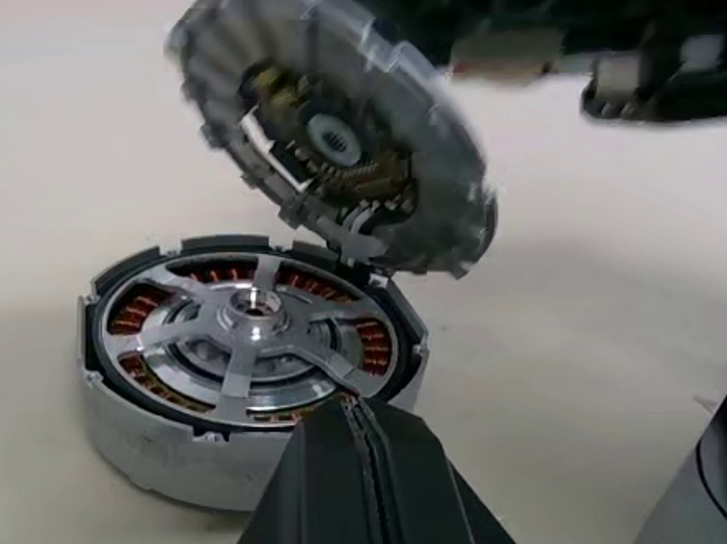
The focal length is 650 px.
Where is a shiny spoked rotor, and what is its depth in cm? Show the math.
Location: (223, 338)
Opposite edges: (99, 348), (397, 331)
Apparent size = √((397 - 99)² + (348 - 331)²) = 298 px
Actual size ≈ 7.9 cm
Depth = focal length × actual size / apparent size = 650 × 7.9 / 298 = 17.2 cm
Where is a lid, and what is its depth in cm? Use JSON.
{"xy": [337, 122], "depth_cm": 12.6}
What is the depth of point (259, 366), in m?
0.164
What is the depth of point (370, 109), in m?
0.117
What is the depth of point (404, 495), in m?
0.068
